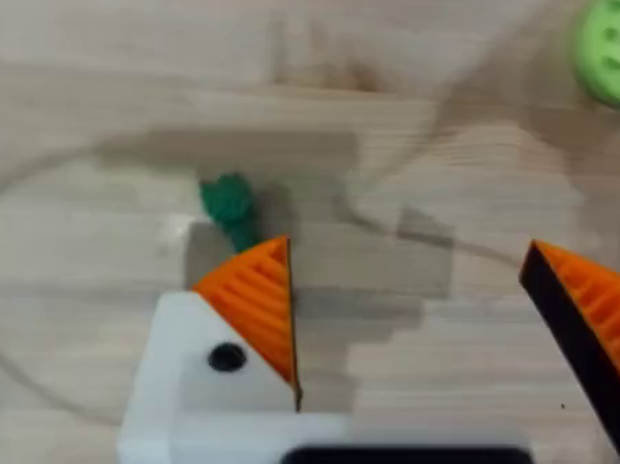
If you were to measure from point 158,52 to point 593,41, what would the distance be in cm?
29.4

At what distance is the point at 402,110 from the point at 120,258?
216 mm

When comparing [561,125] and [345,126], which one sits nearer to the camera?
[345,126]

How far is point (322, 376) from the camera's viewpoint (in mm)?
359

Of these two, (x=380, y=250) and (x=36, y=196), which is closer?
(x=36, y=196)

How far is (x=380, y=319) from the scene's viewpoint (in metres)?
0.36

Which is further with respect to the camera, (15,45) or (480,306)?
(480,306)

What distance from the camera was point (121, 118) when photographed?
1.043 ft

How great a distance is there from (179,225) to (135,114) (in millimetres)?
77

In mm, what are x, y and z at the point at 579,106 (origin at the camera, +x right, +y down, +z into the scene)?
(197, -92, 375)

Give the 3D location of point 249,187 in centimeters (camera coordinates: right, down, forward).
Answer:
(-4.0, -3.0, 33.1)

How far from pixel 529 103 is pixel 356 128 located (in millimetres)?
130

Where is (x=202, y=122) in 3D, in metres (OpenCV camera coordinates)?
(-0.071, -0.072, 0.327)

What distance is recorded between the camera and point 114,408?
13.15 inches

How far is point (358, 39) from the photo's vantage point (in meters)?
0.34

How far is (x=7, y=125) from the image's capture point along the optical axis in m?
0.31

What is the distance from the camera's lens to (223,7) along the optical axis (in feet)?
1.06

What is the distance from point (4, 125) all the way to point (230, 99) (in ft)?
0.46

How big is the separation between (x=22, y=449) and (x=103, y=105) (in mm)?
235

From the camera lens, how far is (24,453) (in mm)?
327

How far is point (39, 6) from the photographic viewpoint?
0.999 feet
